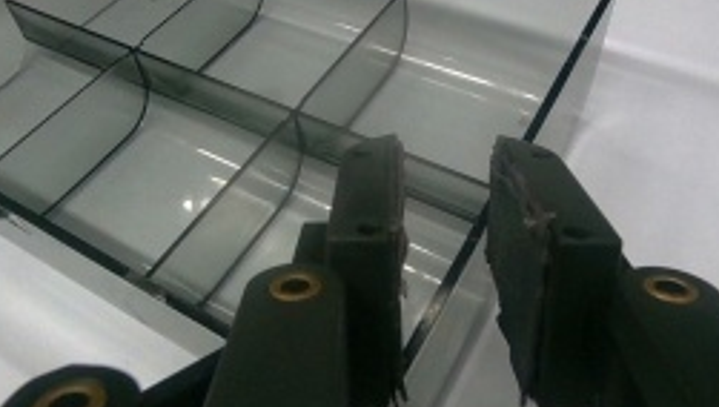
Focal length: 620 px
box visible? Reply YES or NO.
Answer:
YES
